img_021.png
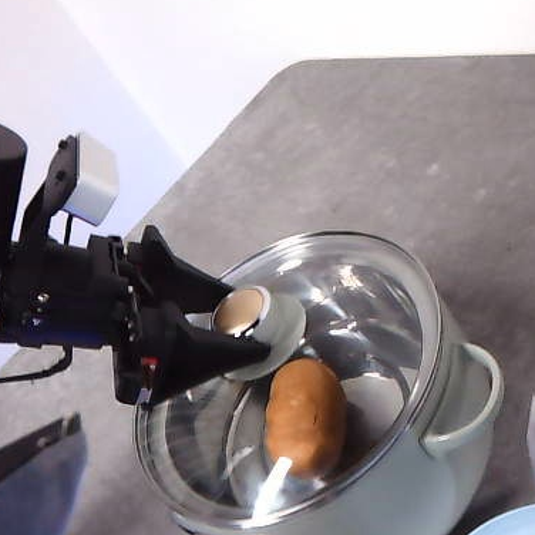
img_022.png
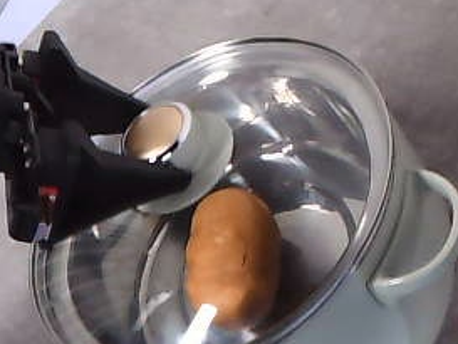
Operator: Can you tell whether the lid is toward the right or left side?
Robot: right
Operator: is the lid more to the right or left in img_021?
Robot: right
